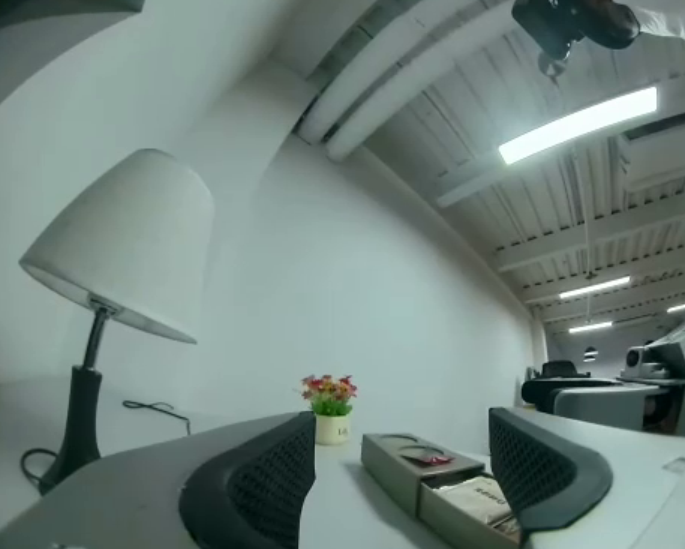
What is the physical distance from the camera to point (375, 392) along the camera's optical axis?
127.0cm

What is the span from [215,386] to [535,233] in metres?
3.571

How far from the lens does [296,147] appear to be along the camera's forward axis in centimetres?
145.9

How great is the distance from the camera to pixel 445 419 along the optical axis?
1524mm

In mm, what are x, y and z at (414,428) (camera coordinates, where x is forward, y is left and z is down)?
(1336, -469, 1095)

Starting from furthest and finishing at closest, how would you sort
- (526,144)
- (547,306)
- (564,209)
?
(547,306), (564,209), (526,144)

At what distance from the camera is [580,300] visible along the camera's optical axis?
292.6 centimetres

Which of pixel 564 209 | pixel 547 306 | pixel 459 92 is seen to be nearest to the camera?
pixel 459 92

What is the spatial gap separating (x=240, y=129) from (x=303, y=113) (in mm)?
593

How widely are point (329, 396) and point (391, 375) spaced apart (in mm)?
923

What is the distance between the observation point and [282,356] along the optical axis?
1.060 meters

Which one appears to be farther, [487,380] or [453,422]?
[487,380]

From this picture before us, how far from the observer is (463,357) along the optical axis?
1.872 metres

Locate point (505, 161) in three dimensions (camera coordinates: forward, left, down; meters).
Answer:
(1.223, -1.076, -0.820)

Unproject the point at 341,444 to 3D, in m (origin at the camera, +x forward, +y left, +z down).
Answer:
(0.522, 0.023, 0.456)

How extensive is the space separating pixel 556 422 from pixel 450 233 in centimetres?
258.3

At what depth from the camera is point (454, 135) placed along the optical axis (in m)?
1.710

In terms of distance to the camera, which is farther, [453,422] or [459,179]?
[459,179]

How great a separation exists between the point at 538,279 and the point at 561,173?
2.299 m

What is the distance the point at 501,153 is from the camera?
1.194 m

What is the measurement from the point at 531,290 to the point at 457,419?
122.77 inches

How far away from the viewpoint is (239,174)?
97.7 centimetres
